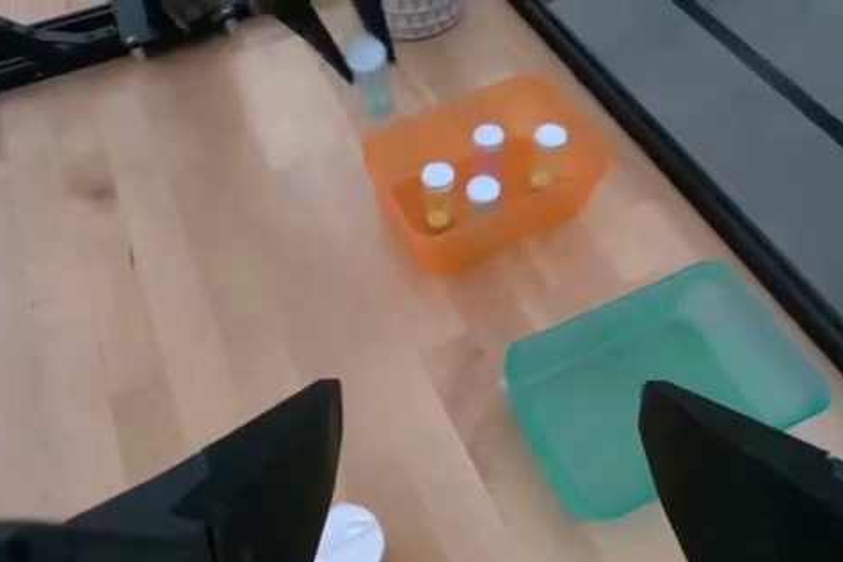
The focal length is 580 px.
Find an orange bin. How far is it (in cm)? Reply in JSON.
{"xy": [521, 104], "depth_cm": 54.4}
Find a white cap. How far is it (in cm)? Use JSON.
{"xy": [351, 548], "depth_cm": 33.5}
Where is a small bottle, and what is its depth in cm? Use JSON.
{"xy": [548, 134], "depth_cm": 50.3}
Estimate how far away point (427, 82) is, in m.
0.64
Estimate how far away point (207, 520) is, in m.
0.06
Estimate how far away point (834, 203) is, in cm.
162.3
